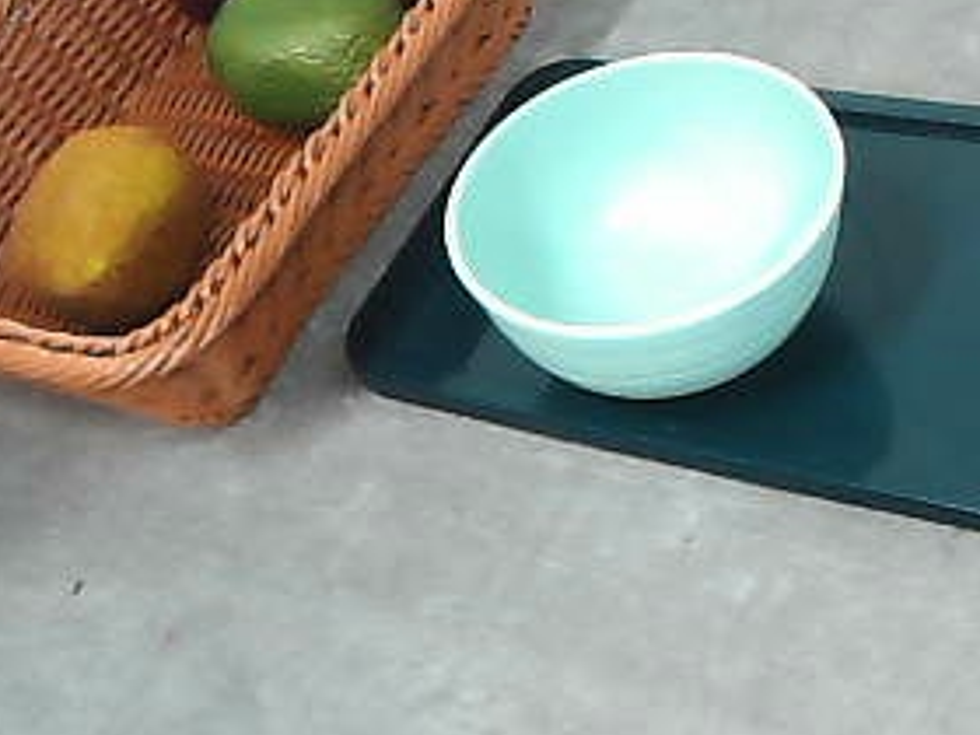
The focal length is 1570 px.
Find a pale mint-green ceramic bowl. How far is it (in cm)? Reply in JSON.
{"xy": [642, 218], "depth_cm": 51.3}
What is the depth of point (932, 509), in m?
0.445
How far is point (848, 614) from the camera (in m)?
0.437
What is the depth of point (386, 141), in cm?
54.7
